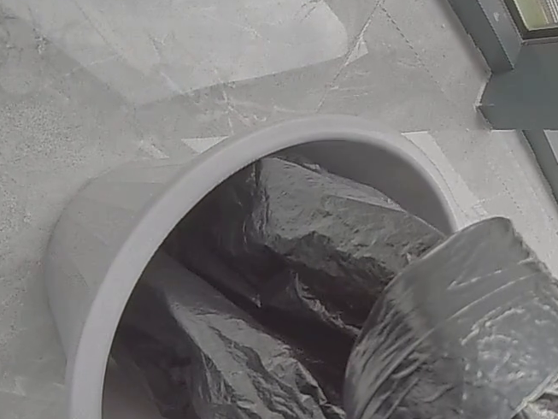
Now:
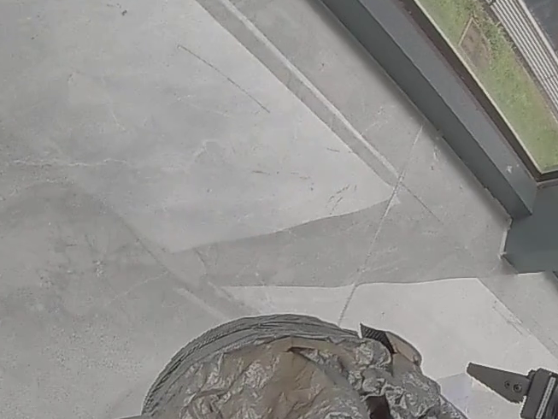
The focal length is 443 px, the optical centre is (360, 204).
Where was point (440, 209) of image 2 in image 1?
[418, 44]
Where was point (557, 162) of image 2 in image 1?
[546, 19]
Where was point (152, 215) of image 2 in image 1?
out of view
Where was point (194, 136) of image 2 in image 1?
out of view
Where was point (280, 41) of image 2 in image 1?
out of view
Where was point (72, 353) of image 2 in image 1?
[5, 136]
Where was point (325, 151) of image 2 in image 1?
out of view
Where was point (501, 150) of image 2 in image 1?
out of view
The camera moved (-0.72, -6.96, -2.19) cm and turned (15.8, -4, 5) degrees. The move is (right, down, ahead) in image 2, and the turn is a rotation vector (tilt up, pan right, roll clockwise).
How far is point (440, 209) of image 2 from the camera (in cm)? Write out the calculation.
In image 1: (418, 44)
Lens distortion: too large to triangulate
Estimated depth ≈ 64.1 cm
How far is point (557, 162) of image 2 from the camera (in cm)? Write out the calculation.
In image 1: (546, 19)
Lens distortion: too large to triangulate
Estimated depth ≈ 73.8 cm
